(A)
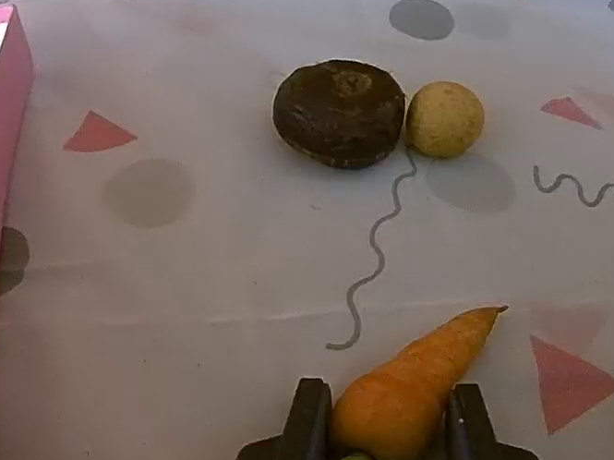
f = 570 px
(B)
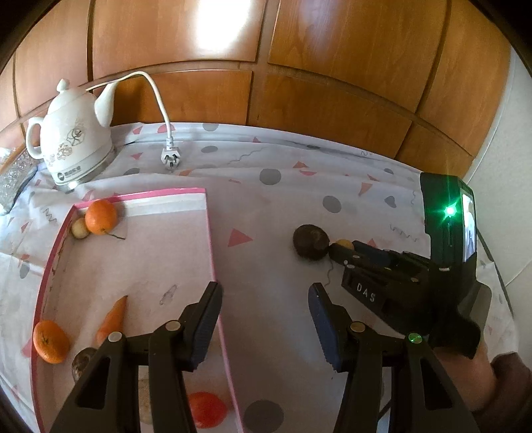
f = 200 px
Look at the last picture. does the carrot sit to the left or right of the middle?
Left.

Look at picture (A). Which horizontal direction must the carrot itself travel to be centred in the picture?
Left.

